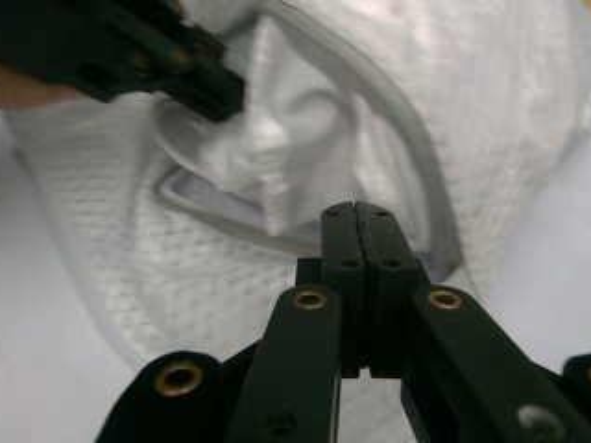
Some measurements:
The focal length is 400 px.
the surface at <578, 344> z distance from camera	17 centimeters
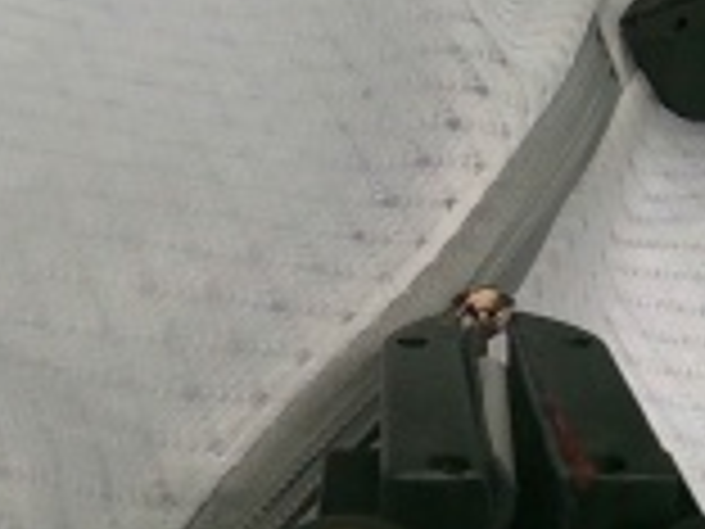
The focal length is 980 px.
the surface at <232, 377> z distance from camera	12 centimeters
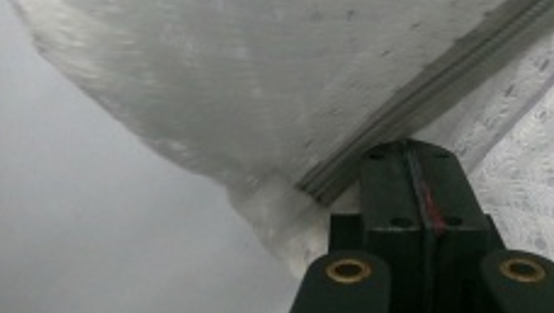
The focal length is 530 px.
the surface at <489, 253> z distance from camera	6 centimeters
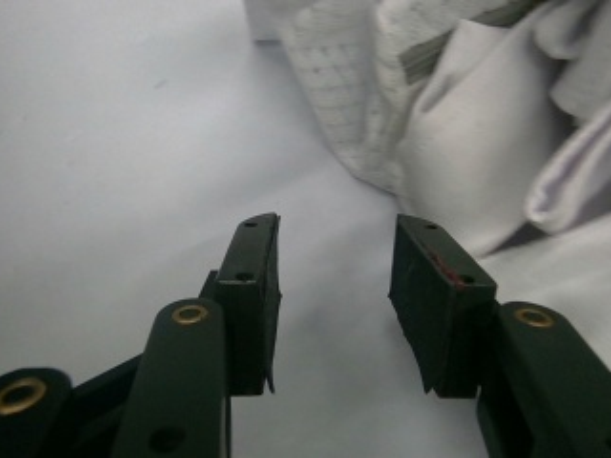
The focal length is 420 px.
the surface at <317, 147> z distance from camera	15 centimeters
